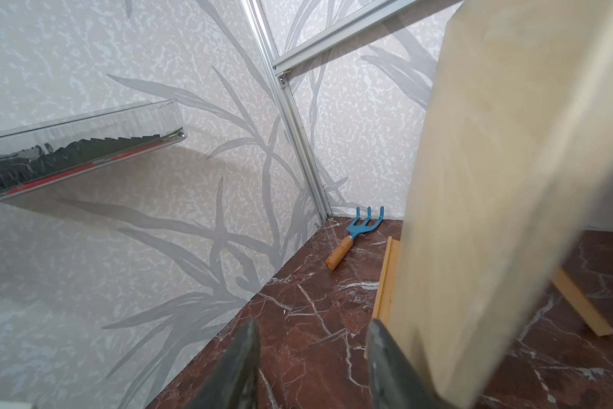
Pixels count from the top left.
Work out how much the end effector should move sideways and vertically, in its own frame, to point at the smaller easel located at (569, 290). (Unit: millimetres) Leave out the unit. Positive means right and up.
298, -146
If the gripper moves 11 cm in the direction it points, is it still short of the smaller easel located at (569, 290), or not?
Yes
